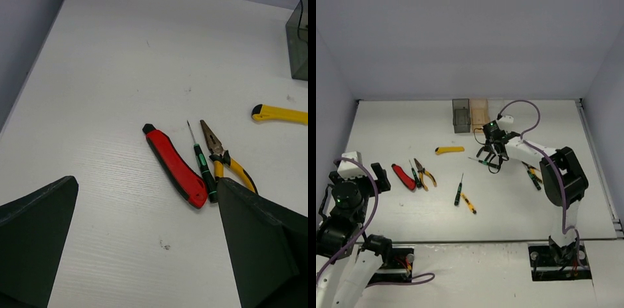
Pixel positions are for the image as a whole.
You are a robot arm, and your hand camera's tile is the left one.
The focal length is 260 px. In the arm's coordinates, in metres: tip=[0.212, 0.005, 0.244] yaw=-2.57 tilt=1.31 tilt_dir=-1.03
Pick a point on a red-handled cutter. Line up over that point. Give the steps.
Red-handled cutter: pixel (175, 167)
Where the gripper would land: (137, 234)
Error right in the picture ≈ 0.052 m
Error up in the picture ≈ 0.092 m
Picture right, in the arm's axes = (cos(yaw), sin(yaw)) = (cos(-2.57), sin(-2.57)) = (-0.841, -0.541)
Picture up, in the arm's axes = (-sin(yaw), cos(yaw)) = (0.541, -0.841)
Move = error right · picture right + error up · picture up = 0.052 · (-0.841, -0.541) + 0.092 · (0.541, -0.841) = (0.006, -0.106) m
Target = tip + move = (0.212, 0.005) + (0.006, -0.106) = (0.218, -0.101) m
Distance to move = √(0.006² + (-0.106)²) = 0.106 m
Lined up before moving (within 0.02 m)? 0.106 ≥ 0.02, so no
